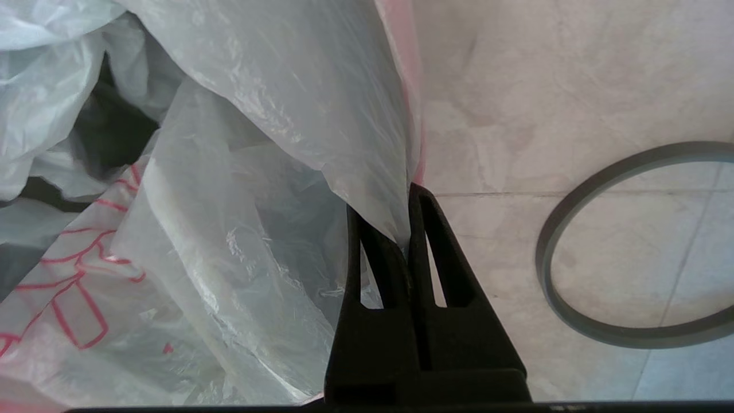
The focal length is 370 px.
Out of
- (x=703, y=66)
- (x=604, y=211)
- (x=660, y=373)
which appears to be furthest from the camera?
(x=660, y=373)

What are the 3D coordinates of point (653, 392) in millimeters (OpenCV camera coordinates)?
(381, 248, 493)

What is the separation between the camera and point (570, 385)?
515 mm

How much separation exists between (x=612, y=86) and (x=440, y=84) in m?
0.148

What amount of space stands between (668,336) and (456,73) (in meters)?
0.406

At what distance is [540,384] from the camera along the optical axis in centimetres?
52.6

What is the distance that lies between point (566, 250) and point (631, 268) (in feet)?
0.244

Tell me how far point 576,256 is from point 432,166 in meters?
0.194

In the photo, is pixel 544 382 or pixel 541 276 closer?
pixel 541 276

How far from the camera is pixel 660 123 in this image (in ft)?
1.081

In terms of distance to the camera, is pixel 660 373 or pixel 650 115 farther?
pixel 660 373

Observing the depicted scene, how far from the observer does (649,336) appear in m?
0.445

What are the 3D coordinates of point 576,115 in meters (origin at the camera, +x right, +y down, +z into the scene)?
(0.190, -0.084, 0.337)

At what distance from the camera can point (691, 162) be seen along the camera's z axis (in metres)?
0.340

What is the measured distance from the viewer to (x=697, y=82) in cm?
30.8

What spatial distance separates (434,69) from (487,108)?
0.062 m

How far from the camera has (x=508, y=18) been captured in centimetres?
30.4

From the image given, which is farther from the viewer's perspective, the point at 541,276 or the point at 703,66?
the point at 541,276

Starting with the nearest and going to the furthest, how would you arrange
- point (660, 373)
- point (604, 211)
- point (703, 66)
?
point (703, 66)
point (604, 211)
point (660, 373)

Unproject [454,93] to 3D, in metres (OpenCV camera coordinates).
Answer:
(0.079, -0.107, 0.344)

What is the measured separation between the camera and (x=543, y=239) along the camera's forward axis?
404 mm

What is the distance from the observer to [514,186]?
1.258 feet

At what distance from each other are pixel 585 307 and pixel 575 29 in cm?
31.9
